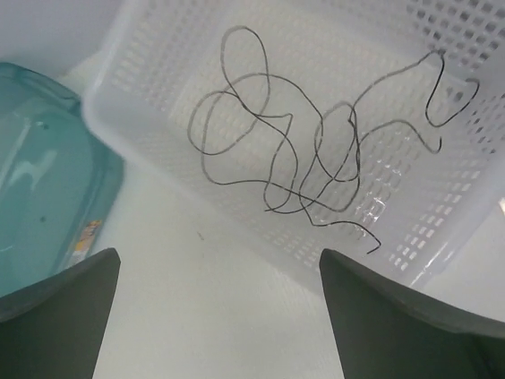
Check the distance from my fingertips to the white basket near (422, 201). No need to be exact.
243 mm.
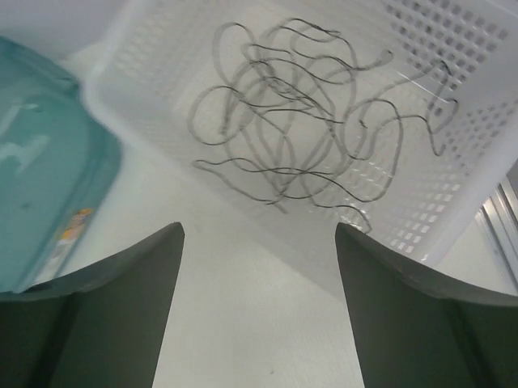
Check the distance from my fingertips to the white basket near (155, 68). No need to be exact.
284 mm.
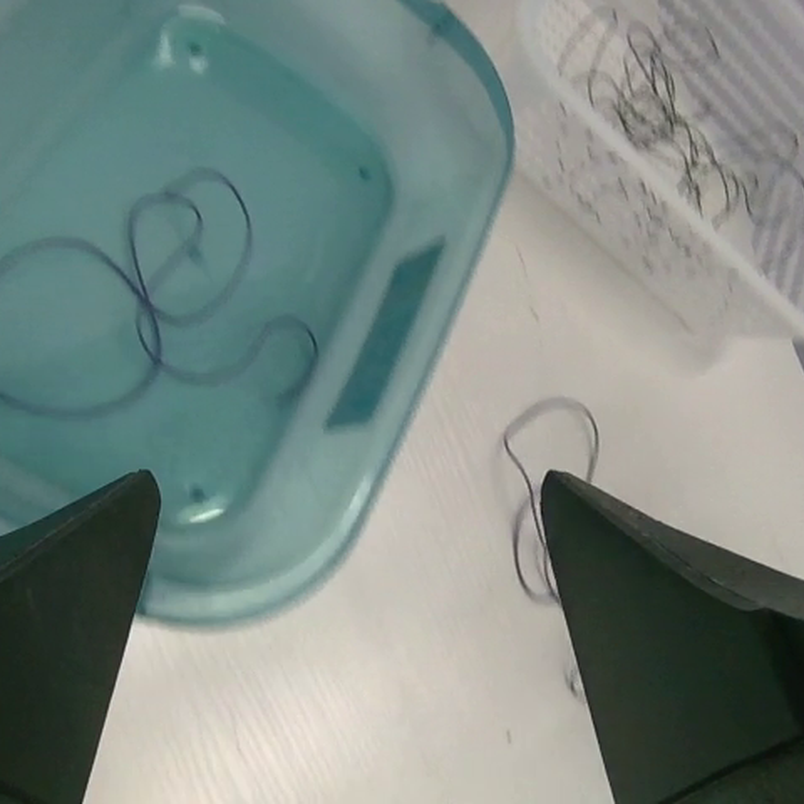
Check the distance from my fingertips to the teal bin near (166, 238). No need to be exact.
271 mm.
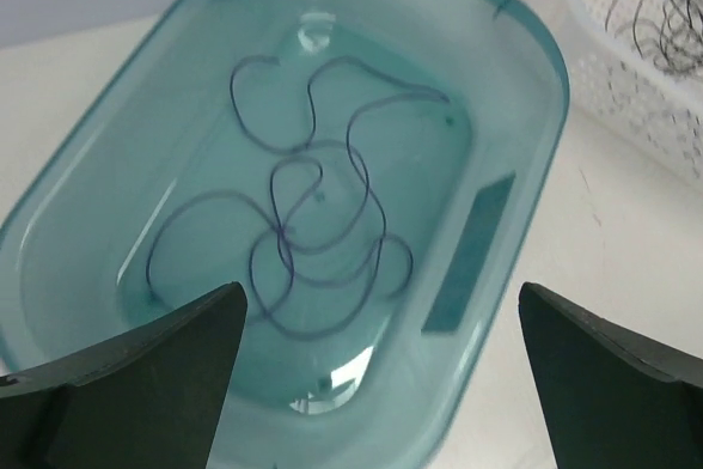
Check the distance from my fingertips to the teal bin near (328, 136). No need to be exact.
243 mm.
